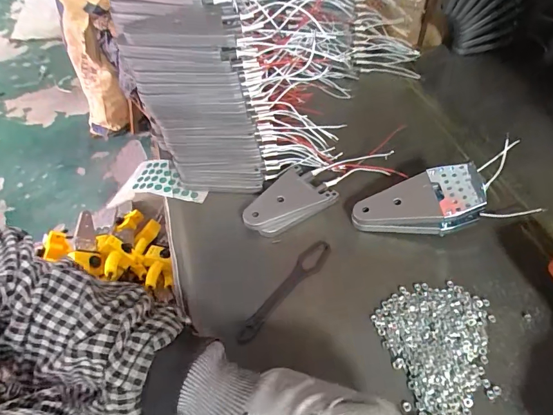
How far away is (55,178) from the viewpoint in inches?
73.51

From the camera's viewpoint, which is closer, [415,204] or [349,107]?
[415,204]

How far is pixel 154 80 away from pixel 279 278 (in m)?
0.240

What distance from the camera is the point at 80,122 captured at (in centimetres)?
209.3

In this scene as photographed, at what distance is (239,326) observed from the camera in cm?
38.7

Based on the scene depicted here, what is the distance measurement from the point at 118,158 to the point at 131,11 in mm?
1531

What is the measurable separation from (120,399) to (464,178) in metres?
0.391

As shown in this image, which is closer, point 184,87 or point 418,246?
point 184,87

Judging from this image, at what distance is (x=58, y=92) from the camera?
2432 millimetres

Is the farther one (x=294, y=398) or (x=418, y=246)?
(x=418, y=246)

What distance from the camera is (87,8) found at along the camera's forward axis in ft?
5.200

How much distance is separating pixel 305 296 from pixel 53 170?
1.894m

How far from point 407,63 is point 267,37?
14.43 inches

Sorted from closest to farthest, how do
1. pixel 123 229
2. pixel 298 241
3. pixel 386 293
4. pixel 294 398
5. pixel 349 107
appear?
pixel 294 398 < pixel 386 293 < pixel 298 241 < pixel 349 107 < pixel 123 229

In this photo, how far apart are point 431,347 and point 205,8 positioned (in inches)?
15.47

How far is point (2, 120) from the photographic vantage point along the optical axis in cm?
228.4

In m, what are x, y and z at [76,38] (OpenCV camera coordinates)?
(-0.860, -0.729, 1.699)

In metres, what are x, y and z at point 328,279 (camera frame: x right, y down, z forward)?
(0.056, 0.078, 0.418)

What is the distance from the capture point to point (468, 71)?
0.676 m

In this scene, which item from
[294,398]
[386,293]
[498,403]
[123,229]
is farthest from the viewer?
[123,229]

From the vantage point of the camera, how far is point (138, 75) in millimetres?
388

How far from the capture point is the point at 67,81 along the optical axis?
7.823 feet

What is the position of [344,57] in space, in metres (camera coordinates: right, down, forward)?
(0.113, -0.247, 0.637)
